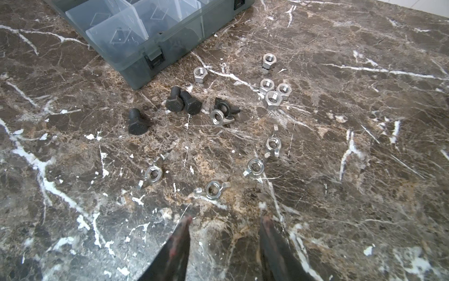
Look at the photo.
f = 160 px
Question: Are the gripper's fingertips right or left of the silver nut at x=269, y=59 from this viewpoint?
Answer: left

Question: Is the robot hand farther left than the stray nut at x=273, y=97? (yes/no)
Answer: yes

